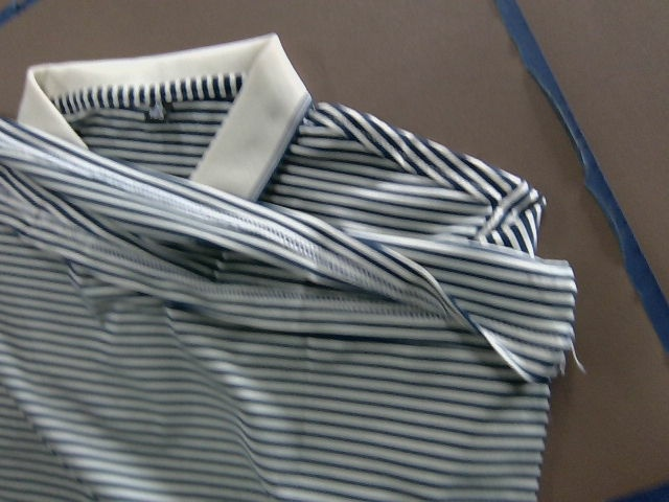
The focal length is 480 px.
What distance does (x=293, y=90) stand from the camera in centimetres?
25.9

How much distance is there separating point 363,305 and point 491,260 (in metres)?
0.07

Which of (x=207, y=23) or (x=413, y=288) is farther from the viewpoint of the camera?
(x=207, y=23)

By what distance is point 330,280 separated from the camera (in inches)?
10.00

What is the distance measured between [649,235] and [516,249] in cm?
6.1

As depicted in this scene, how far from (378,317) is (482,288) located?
54mm

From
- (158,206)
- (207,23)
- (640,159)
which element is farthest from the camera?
(207,23)

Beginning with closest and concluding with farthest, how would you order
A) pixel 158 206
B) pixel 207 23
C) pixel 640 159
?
pixel 640 159, pixel 158 206, pixel 207 23

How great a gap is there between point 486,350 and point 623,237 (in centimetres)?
8.5

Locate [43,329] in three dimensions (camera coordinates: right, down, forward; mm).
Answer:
(-180, 50, 297)

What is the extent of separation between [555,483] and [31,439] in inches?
11.81

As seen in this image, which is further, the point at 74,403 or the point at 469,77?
the point at 74,403

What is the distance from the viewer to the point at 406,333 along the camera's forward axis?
0.25m

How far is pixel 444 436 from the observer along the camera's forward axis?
243 millimetres

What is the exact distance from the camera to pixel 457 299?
9.52 inches

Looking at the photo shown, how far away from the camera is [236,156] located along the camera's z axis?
26.5 centimetres

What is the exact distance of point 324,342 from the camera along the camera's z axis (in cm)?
26.0

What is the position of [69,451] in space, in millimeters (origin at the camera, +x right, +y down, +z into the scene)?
(-158, 120, 286)

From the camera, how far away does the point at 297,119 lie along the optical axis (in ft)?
0.85

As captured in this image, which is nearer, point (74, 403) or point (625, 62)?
point (625, 62)

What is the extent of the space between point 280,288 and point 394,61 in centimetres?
13.8

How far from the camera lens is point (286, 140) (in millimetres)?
259

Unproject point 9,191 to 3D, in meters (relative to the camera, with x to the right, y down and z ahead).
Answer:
(-0.202, -0.036, 0.298)
